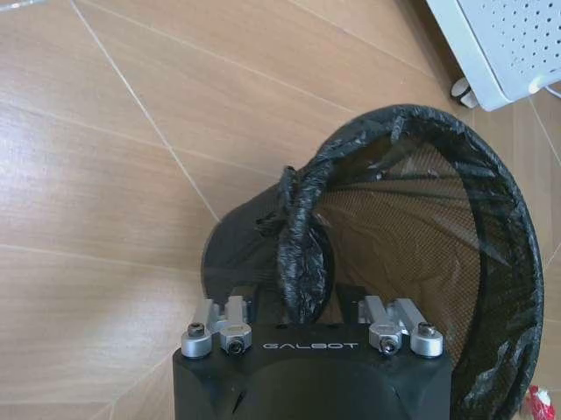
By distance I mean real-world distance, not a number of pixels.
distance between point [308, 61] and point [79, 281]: 45.3 centimeters
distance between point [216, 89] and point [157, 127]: 10.1 centimeters
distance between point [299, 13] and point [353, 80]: 14.2 centimeters
